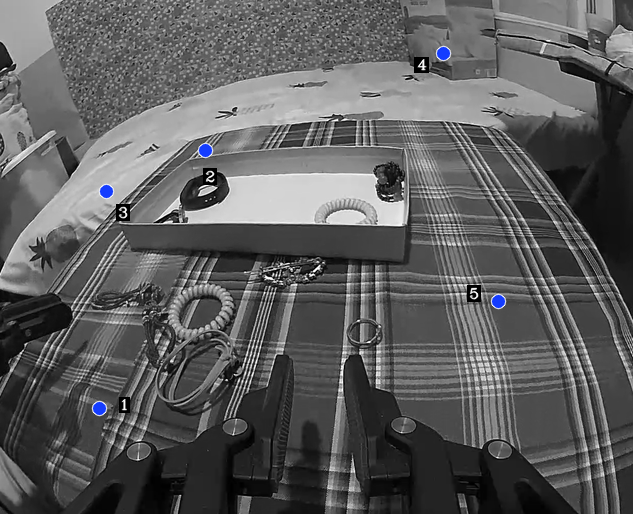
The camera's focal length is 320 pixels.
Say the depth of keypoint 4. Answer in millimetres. 1154 millimetres
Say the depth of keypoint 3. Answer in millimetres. 625 millimetres
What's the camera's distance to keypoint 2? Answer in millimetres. 493 millimetres
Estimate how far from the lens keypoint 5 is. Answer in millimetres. 196 millimetres
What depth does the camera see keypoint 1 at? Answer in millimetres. 160 millimetres
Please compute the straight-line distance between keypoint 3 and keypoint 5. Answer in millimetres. 783 millimetres
